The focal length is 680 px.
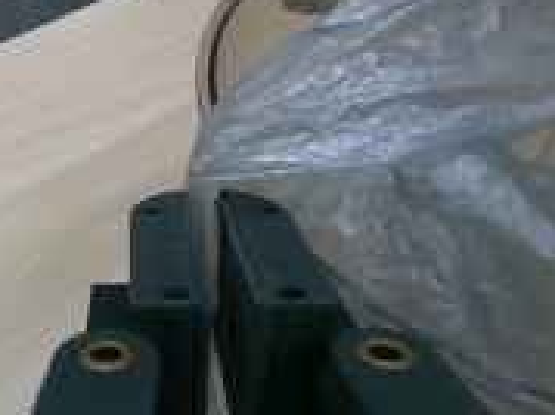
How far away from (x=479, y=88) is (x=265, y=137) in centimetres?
5.5

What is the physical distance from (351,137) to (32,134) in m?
0.254

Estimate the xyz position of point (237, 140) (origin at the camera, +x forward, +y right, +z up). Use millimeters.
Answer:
(145, -9, 14)

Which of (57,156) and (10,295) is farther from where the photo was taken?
(57,156)

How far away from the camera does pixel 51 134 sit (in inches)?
13.95

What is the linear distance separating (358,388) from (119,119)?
0.325m

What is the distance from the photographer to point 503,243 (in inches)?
5.54

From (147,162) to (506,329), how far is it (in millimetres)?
247

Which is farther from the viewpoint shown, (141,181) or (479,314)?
(141,181)

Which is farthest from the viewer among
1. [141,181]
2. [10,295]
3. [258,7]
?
[141,181]

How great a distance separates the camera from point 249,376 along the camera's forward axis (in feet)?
0.269

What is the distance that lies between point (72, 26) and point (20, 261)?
7.72 inches

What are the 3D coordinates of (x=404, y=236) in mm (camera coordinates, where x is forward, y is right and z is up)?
(140, 24, -6)

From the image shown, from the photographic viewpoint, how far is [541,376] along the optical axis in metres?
0.132

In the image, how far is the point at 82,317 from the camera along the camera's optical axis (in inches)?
11.04

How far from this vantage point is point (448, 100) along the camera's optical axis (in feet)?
0.535

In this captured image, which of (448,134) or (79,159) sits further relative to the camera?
(79,159)

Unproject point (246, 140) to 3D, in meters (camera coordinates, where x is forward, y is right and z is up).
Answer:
(0.145, -0.007, 0.014)

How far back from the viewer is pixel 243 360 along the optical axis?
0.276 feet

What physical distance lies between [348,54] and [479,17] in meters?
0.036

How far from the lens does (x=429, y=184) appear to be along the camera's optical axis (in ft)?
0.473

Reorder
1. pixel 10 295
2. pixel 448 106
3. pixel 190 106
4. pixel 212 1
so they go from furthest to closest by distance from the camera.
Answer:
pixel 212 1
pixel 190 106
pixel 10 295
pixel 448 106

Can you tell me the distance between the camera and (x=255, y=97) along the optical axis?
0.160 meters
